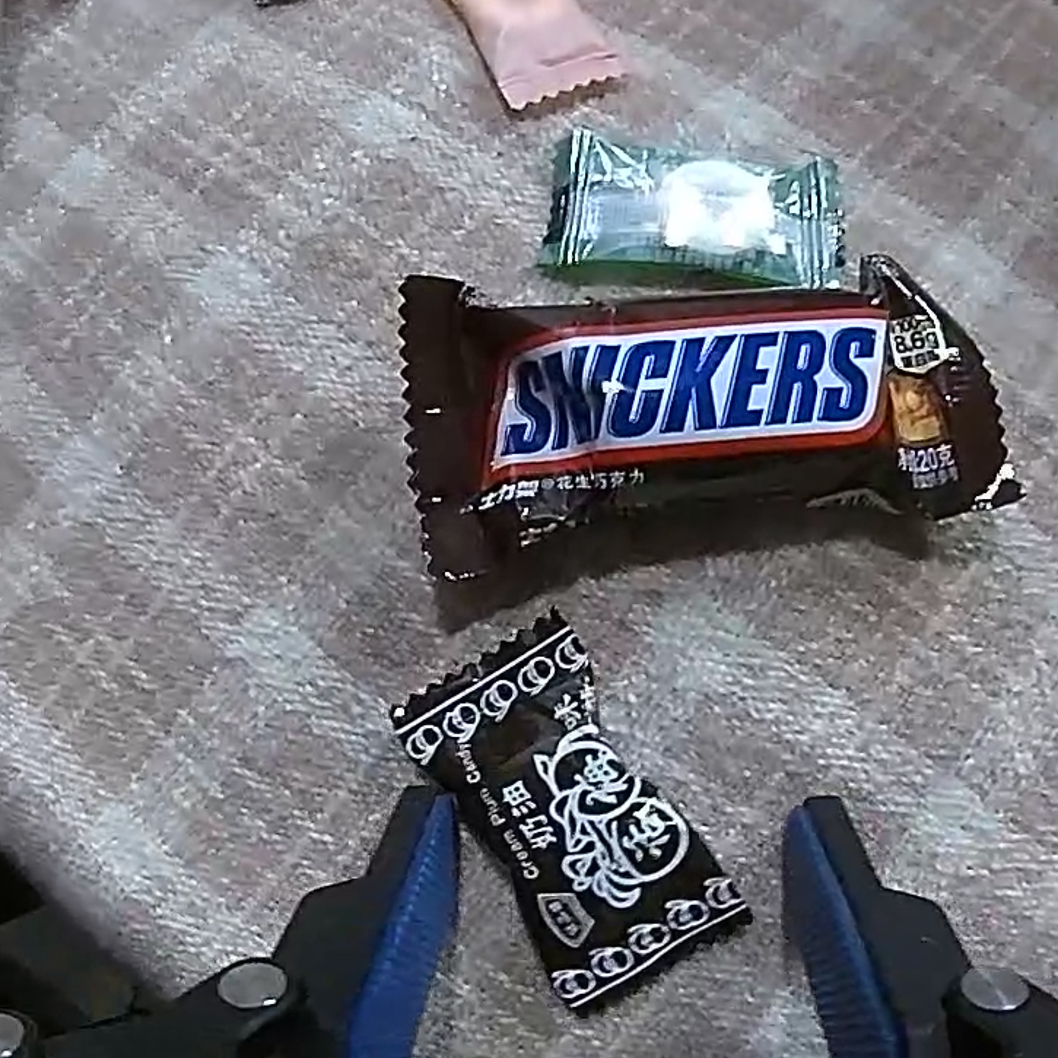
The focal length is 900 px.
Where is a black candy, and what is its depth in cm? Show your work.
Pixel: (571, 833)
Opposite edges: (474, 661), (663, 970)
Size in the image = sqrt((663 - 474)^2 + (970 - 661)^2) = 362 px
Physical size: about 5.1 cm
Distance = focal length * physical size / size in the image = 900 * 5.1 / 362 = 12.7 cm
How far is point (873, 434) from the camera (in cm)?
11.4
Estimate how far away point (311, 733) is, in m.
0.127
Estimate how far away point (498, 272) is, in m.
0.137
